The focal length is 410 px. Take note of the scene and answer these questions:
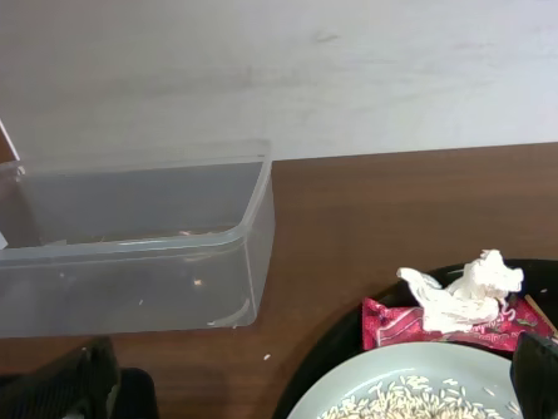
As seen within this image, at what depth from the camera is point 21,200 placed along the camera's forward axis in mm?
503

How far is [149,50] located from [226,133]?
0.150 meters

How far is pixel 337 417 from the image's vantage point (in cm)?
24.7

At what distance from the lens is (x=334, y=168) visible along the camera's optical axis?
58.3cm

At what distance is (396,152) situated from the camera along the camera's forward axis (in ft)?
1.966

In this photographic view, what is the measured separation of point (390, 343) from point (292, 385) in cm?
7.7

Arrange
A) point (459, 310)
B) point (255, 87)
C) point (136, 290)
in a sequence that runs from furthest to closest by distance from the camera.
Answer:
point (255, 87) → point (136, 290) → point (459, 310)

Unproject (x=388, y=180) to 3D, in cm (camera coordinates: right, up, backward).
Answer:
(14.5, 3.9, -52.9)

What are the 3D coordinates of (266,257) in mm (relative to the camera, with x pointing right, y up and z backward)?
(-11, -46, -391)

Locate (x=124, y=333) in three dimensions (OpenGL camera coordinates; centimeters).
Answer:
(-12.9, -10.5, -35.7)

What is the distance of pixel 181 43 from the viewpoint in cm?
56.8

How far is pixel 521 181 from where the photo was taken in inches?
18.84

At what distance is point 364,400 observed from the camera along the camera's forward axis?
0.255 m

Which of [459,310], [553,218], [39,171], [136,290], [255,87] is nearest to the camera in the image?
[459,310]

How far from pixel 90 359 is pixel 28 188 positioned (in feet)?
1.611

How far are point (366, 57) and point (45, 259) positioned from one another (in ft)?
1.449

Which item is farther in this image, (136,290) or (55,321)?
(55,321)

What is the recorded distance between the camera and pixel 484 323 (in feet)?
0.921

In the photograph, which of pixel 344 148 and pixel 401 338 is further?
pixel 344 148

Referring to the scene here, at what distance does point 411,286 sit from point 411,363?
6.1cm

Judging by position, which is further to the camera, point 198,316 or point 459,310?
point 198,316

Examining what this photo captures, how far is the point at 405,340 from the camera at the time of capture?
0.933ft

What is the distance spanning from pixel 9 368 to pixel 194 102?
396 mm
